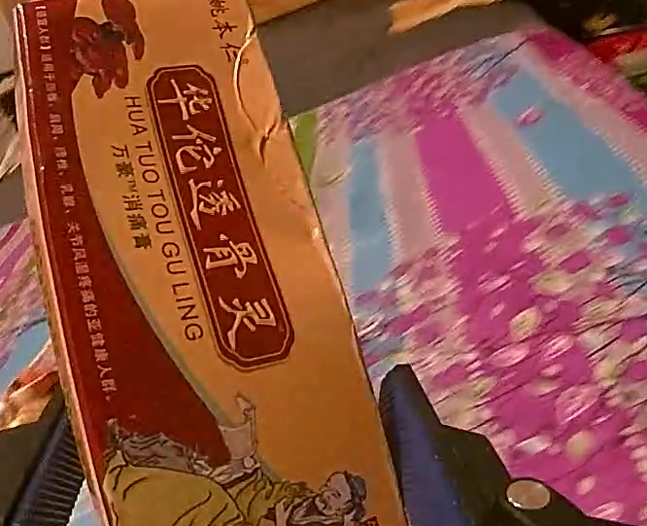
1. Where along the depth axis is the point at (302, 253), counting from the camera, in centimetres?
11.1 centimetres
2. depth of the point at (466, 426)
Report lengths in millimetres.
358 millimetres
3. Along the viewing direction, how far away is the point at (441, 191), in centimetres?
61.6 centimetres
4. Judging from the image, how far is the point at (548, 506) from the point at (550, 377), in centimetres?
30.9 centimetres
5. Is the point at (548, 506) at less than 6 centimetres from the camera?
No
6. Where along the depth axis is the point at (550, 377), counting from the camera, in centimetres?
36.2 centimetres
